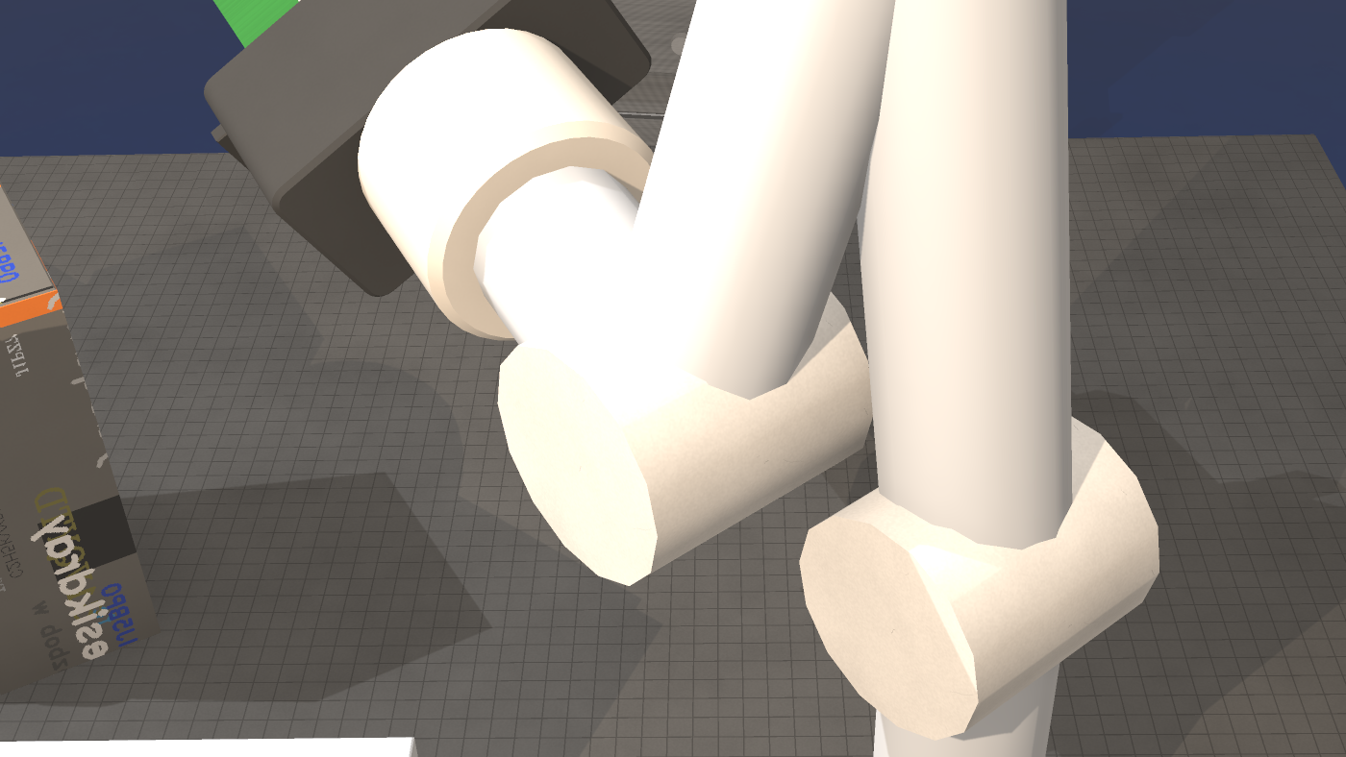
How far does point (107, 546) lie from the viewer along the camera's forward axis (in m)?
0.612

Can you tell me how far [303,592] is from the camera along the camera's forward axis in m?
0.661

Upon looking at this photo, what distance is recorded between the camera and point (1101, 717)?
1.969 ft

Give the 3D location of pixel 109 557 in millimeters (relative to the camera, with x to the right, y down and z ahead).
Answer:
(-202, 64, 615)

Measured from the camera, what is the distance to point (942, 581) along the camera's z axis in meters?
0.392

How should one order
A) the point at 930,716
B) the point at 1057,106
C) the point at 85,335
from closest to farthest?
the point at 1057,106
the point at 930,716
the point at 85,335

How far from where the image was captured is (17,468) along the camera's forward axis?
57.7cm

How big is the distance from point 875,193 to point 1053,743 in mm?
293

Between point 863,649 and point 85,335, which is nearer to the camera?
point 863,649

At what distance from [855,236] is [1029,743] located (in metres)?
0.434

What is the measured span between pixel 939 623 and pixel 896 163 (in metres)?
0.110

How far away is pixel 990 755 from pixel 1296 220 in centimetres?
49.5

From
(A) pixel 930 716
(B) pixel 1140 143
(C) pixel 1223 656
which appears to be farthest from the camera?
(B) pixel 1140 143

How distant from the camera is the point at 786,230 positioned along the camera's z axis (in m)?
0.360

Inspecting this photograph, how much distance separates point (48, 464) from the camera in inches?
22.92

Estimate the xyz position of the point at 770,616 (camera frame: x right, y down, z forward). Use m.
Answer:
(0.037, 0.089, 0.644)

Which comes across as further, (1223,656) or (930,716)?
(1223,656)

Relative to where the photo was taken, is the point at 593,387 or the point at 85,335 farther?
the point at 85,335

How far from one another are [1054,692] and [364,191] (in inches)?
8.99

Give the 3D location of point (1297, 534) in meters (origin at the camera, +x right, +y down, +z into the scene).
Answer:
(0.243, 0.061, 0.670)

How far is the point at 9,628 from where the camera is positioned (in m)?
0.609

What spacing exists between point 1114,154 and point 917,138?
584mm

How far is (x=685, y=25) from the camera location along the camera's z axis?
2.095m
